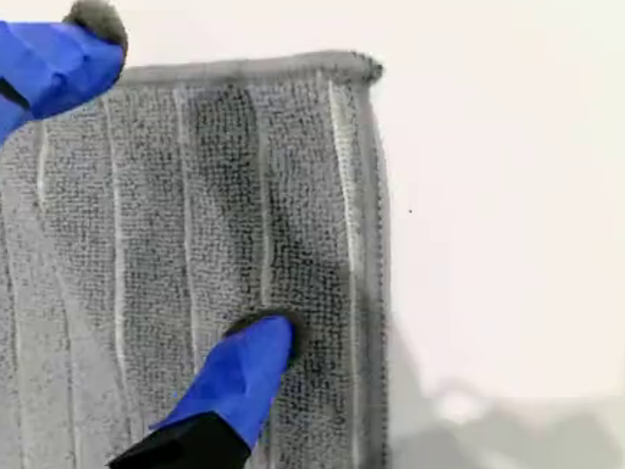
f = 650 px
What distance separates pixel column 405, row 7 from the camera? Round it. Write numbers in words.
Answer: thirteen centimetres
Would pixel column 520, row 160 be more than 5 centimetres from the camera in this shot? (Y/N)
Answer: Y
If I'm looking through this camera, how far away is pixel column 248, row 160? Round it. Write numbers in words.
Answer: fifteen centimetres
